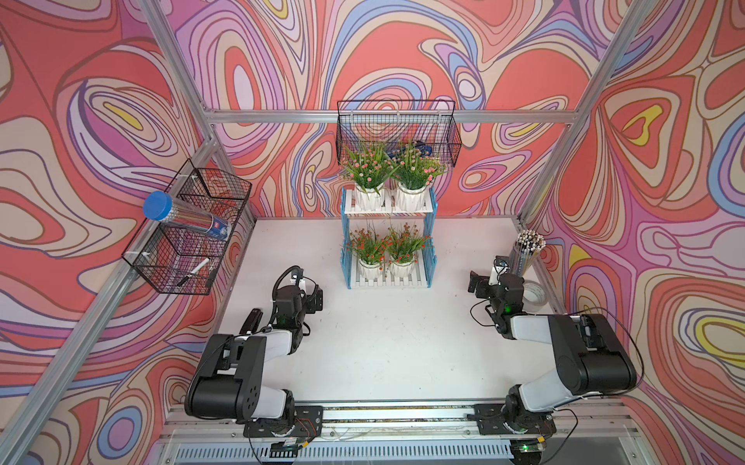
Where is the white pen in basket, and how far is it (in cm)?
(205, 262), 76.2 cm
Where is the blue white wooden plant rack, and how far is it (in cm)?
(391, 246), 92.8 cm
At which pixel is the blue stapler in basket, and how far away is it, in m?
(423, 148), 0.873 m
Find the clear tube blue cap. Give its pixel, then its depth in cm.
(159, 205), 63.8 cm
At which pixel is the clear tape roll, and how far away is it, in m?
(534, 294), 0.987 m
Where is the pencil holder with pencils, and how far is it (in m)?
(529, 243), 0.900 m
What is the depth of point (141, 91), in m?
0.682
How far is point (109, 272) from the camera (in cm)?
60.0
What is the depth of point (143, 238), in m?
0.660
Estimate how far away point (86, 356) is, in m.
0.514
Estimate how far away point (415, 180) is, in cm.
77.6
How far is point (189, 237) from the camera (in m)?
0.713
